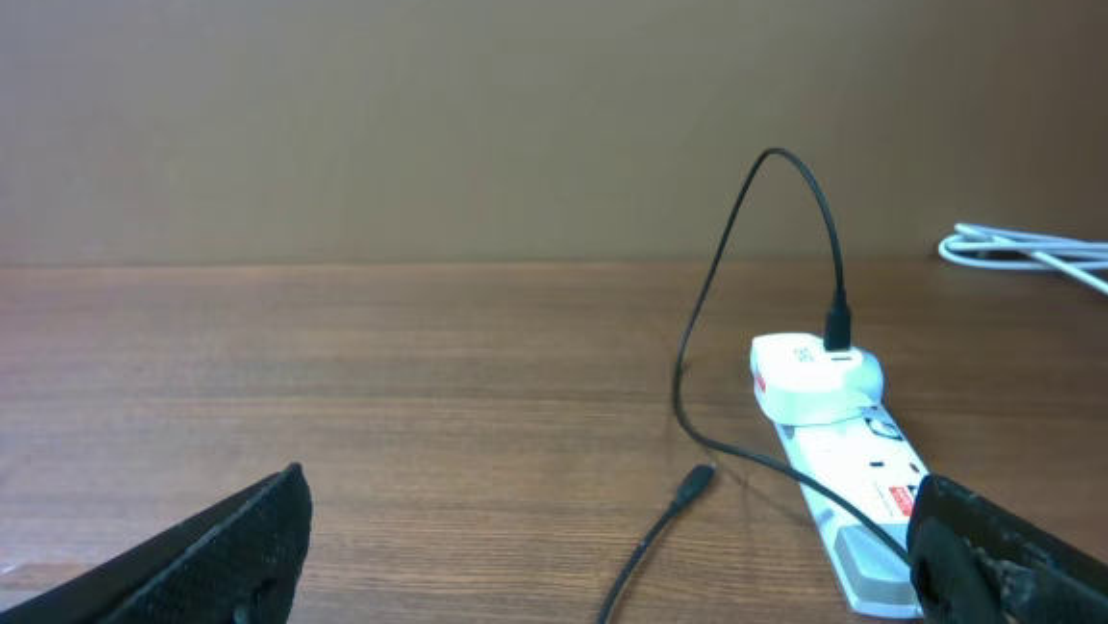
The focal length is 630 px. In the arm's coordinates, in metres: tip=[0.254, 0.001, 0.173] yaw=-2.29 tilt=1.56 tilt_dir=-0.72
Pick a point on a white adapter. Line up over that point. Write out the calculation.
White adapter: at (818, 386)
Where the gripper would land: below the image
Gap right in the image: about 0.110 m
Gap up in the image: about 0.212 m
Image right, in the arm's axes = (cos(yaw), sin(yaw)) = (cos(-2.29), sin(-2.29)) = (-0.659, -0.752)
Image up, in the arm's axes = (-sin(yaw), cos(yaw)) = (0.752, -0.659)
Move = gap right * image right + gap up * image up = 0.110 * (-0.659, -0.752) + 0.212 * (0.752, -0.659) = (0.087, -0.222) m
New position = tip + move = (0.254, 0.001) + (0.087, -0.222) = (0.341, -0.221) m
Distance to move = sqrt(0.087^2 + (-0.222)^2) = 0.238 m
Lined up already (within 0.02 m)? 0.238 >= 0.02, so no
